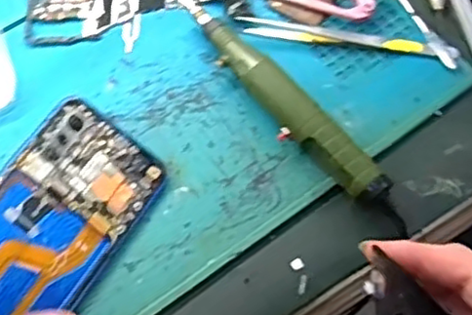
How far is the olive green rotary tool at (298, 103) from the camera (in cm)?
39.3
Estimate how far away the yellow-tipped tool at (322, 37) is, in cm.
42.4
